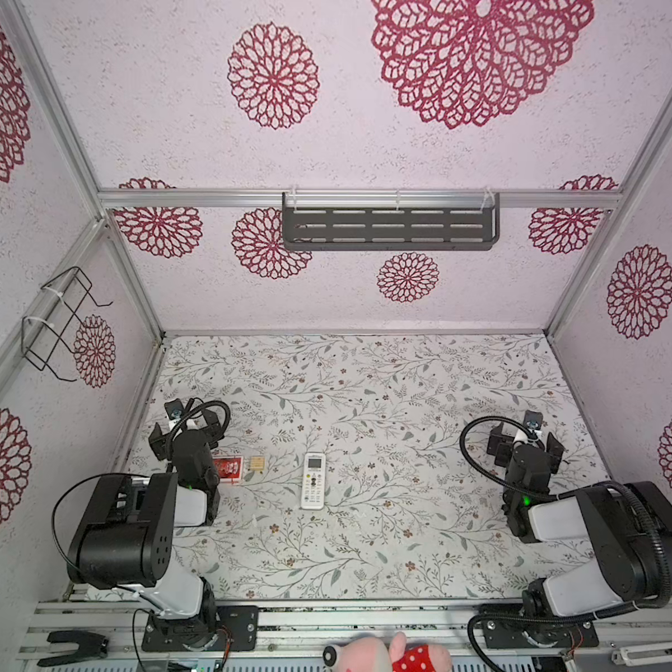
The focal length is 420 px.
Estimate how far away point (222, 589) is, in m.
0.797
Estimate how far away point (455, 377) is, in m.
1.130
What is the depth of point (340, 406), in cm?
107.3
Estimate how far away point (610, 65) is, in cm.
77.3
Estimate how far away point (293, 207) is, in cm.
94.8
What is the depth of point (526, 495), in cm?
72.7
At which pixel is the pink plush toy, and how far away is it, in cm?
(362, 653), 67.4 cm
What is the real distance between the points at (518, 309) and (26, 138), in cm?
122.3
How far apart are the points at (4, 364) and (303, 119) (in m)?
0.701
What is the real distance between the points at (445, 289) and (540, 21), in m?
0.592
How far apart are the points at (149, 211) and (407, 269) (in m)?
0.657
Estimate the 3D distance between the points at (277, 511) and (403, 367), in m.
0.510
